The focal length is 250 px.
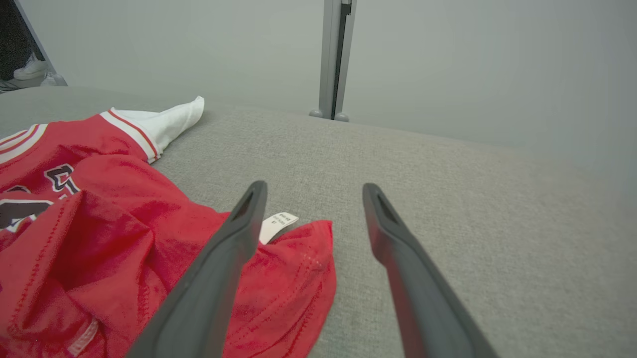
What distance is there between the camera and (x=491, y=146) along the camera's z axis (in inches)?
13.51

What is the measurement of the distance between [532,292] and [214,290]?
0.694 feet

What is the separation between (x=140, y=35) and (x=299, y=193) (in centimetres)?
74.0

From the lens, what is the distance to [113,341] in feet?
0.400

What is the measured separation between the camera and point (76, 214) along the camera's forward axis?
12.8 centimetres

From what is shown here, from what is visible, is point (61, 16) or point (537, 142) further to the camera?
point (61, 16)

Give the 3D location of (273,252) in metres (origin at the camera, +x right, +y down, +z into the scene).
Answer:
(-0.025, 0.044, 0.141)

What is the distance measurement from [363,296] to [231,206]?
0.125 meters

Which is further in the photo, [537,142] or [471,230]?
[537,142]

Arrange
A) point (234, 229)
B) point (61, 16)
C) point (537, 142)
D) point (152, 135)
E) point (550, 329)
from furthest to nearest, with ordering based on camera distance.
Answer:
point (61, 16)
point (537, 142)
point (152, 135)
point (550, 329)
point (234, 229)

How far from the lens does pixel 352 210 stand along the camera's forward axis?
0.211 m

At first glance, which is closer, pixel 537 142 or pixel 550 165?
pixel 550 165

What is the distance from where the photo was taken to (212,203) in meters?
0.206

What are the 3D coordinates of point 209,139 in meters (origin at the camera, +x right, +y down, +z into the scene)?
(-0.127, -0.043, 0.286)

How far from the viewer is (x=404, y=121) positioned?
60.5 cm

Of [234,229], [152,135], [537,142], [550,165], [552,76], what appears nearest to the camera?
[234,229]

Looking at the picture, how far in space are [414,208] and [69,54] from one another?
1.111 metres

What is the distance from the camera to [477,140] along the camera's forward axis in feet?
1.912

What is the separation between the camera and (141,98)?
39.5 cm

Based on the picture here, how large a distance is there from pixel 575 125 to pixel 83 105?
0.933 metres

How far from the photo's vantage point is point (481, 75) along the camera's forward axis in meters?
0.499

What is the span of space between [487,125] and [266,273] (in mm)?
622

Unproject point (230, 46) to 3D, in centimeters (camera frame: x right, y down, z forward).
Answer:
(-21.4, -32.3, 59.7)
